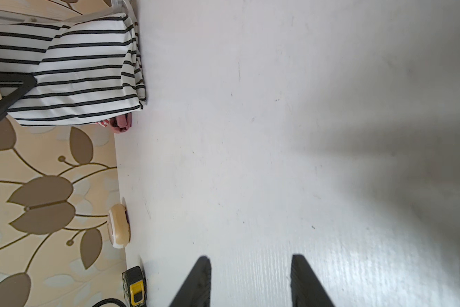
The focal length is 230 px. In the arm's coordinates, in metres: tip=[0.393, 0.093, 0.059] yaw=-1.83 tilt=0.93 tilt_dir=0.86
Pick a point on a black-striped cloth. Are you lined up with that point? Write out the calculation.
Black-striped cloth: at (81, 59)
Where the gripper would land if lowered straight down: (321, 230)
Gap right in the picture ≈ -0.410 m
Gap up in the picture ≈ 0.138 m
Picture right, in the arm's axes = (cos(yaw), sin(yaw)) = (cos(-1.83), sin(-1.83)) = (-0.256, -0.967)
Picture up, in the arm's axes = (-sin(yaw), cos(yaw)) = (0.967, -0.256)
Move = gap right × picture right + gap up × picture up = -0.410 × (-0.256, -0.967) + 0.138 × (0.967, -0.256) = (0.238, 0.361) m
Target = tip + move = (0.393, 0.093) + (0.238, 0.361) = (0.631, 0.454) m
Length of the move = √(0.238² + 0.361²) = 0.432 m
Lined up (within 0.02 m)? 0.432 ≥ 0.02, so no
